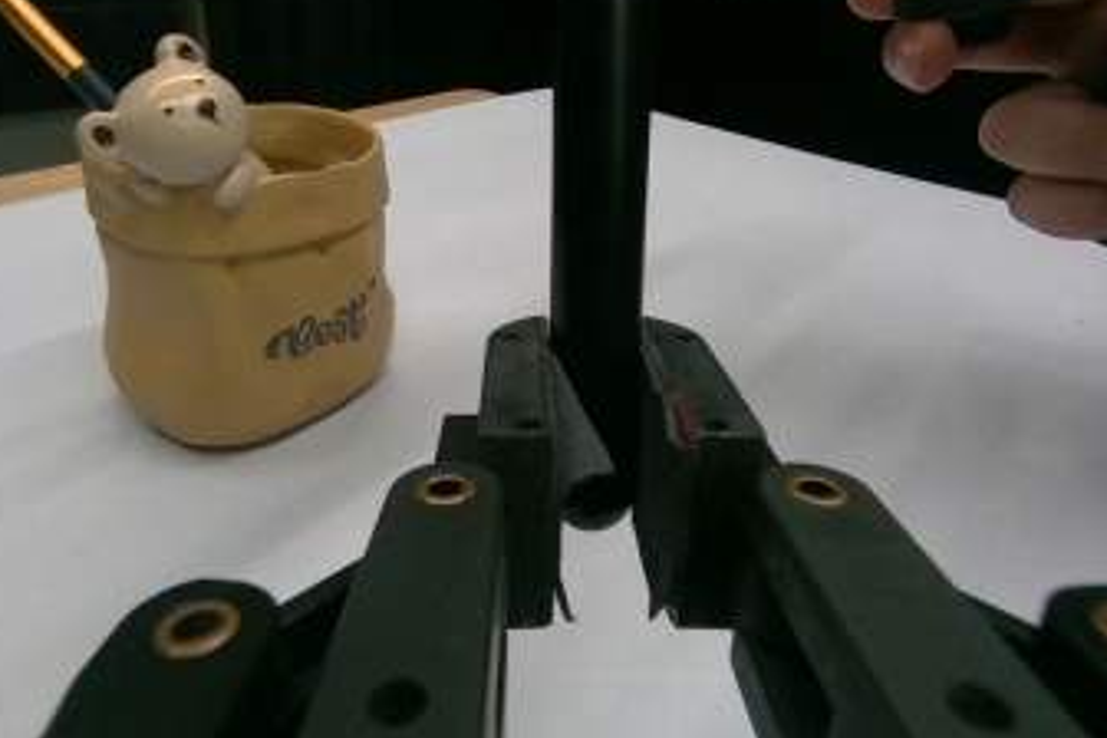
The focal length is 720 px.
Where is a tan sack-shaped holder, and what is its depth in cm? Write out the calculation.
Pixel: (248, 304)
Edge pixels: (111, 291), (382, 260)
Span in the image = √((382 − 111)² + (291 − 260)²) = 273 px
Real span ≈ 7.2 cm
Depth = focal length × real span / span in the image = 720 × 7.2 / 273 = 19.0 cm
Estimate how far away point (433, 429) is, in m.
0.22
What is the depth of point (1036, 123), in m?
0.19
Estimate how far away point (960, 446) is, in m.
0.23
